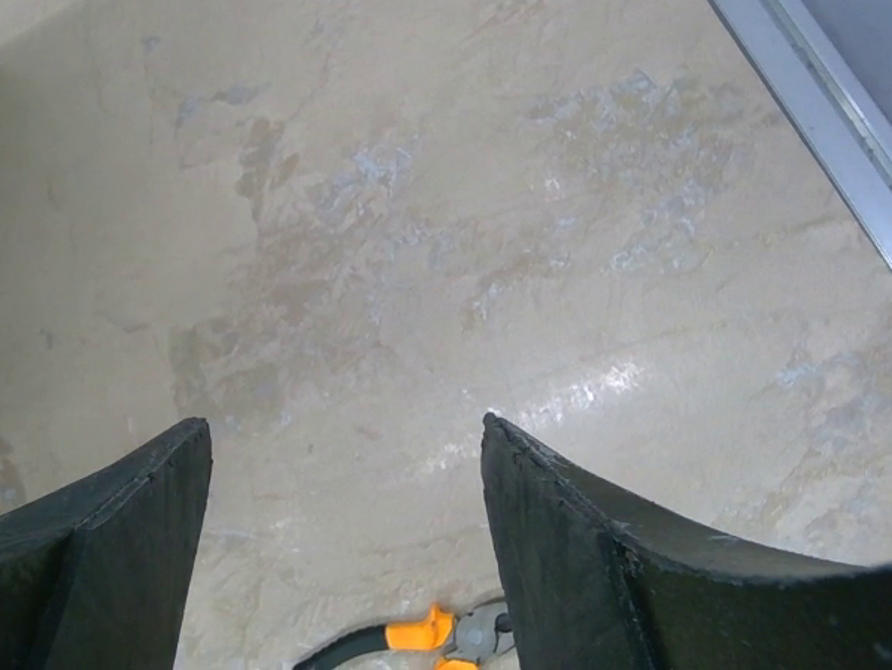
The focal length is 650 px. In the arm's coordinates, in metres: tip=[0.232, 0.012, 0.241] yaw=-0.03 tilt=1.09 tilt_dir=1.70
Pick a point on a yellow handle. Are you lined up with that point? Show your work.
Yellow handle: pixel (424, 633)
Spot straight below the gripper: (465, 467)
Offset right in the image: about -0.023 m
Offset up in the image: about -0.084 m
Image right, in the arm's axes = (cos(yaw), sin(yaw)) = (cos(-0.03), sin(-0.03)) = (1.000, -0.030)
Image up, in the arm's axes = (-sin(yaw), cos(yaw)) = (0.030, 1.000)
Move = offset right * image right + offset up * image up = -0.023 * (1.000, -0.030) + (-0.084) * (0.030, 1.000) = (-0.026, -0.083) m
Target = tip + move = (0.232, 0.012) + (-0.026, -0.083) = (0.206, -0.071) m
Length of the move = sqrt((-0.026)^2 + (-0.083)^2) = 0.087 m
Lined up (within 0.02 m)? 0.087 >= 0.02, so no
